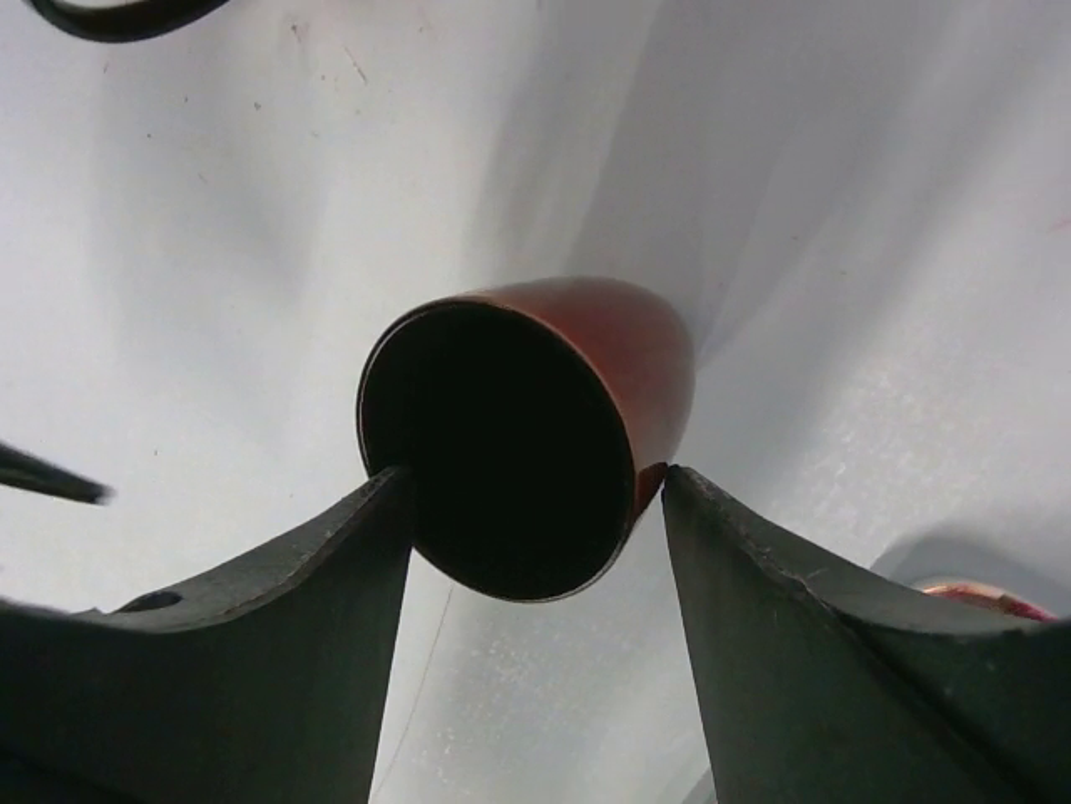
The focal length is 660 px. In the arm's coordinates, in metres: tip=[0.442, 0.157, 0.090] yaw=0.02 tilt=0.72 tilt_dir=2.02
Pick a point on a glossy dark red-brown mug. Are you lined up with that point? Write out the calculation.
Glossy dark red-brown mug: at (489, 409)
Spot straight below the gripper: (615, 407)
Gap right in the image ≈ -0.024 m
Gap up in the image ≈ 0.008 m
Image right, in the arm's axes = (cos(yaw), sin(yaw)) = (cos(0.02), sin(0.02)) = (1.000, 0.020)
Image up, in the arm's axes = (-sin(yaw), cos(yaw)) = (-0.020, 1.000)
Move = gap right × image right + gap up × image up = -0.024 × (1.000, 0.020) + 0.008 × (-0.020, 1.000) = (-0.024, 0.008) m
Goal = tip + move = (0.442, 0.157) + (-0.024, 0.008) = (0.418, 0.165) m
Length of the move = √((-0.024)² + 0.008²) = 0.025 m
Lined up (within 0.02 m)? 0.025 ≥ 0.02, so no
